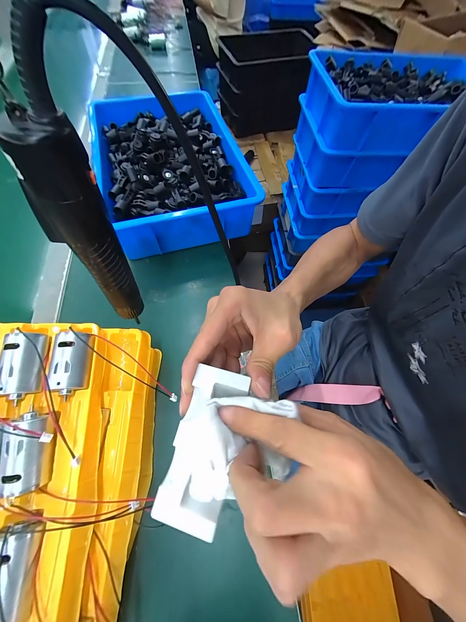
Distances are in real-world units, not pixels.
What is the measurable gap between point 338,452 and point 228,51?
4.278 feet

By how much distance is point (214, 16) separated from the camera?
4.064 feet

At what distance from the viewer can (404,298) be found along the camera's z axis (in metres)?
0.272

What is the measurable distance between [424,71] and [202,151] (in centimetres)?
61.3

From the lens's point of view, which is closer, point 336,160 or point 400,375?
point 400,375

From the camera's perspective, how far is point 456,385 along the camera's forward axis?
21.4 centimetres

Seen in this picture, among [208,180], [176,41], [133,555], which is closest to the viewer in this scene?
[133,555]

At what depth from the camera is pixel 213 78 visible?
164.9 centimetres

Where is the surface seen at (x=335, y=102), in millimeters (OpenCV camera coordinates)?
(198, -402, 431)

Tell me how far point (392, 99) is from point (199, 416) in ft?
2.262

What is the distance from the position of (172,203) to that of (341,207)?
0.477 m

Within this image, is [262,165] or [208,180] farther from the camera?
[262,165]

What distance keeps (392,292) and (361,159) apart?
15.22 inches

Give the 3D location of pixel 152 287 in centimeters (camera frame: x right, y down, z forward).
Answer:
(-14.3, -4.2, 39.5)

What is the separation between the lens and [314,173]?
21.53 inches

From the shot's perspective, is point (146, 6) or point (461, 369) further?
point (146, 6)

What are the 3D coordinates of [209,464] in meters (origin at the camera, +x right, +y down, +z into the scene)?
(-0.013, 0.086, 0.126)

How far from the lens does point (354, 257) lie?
0.329 metres

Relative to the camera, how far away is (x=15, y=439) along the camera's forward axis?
189 millimetres

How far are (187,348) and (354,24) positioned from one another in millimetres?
1382

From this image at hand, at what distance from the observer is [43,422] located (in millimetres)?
201

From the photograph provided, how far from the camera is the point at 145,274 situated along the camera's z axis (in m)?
0.407

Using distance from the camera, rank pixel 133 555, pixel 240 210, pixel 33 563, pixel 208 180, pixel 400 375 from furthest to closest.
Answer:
pixel 208 180 → pixel 240 210 → pixel 400 375 → pixel 133 555 → pixel 33 563
